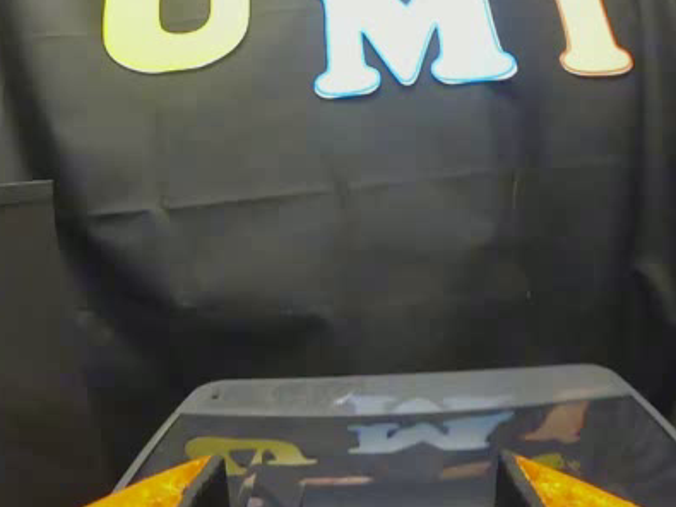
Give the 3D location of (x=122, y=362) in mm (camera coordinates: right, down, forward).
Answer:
(-382, 219, 922)

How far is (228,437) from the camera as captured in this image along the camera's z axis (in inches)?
15.32

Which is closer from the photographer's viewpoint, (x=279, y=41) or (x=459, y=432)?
(x=459, y=432)

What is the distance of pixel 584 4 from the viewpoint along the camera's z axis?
2.987 feet

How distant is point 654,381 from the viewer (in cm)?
97.3

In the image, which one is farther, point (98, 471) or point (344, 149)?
point (344, 149)

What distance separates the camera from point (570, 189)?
2.998ft

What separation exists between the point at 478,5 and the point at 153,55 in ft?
1.94

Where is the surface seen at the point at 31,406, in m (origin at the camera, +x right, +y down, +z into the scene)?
(-0.215, 0.122, 0.336)

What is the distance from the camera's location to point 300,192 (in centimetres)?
90.8

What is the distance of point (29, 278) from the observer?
13.95 inches

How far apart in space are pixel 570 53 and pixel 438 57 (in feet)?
0.84

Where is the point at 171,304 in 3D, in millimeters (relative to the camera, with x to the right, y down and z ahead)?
(-279, 97, 907)

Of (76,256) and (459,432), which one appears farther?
(76,256)

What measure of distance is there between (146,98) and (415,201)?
50.9 centimetres

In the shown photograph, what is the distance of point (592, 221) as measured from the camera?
3.018ft

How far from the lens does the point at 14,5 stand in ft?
2.76

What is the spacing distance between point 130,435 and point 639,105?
118.1 cm

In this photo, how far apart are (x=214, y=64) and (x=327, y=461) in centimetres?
80.1

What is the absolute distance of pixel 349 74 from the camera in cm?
90.9

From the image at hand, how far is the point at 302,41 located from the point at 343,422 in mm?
770
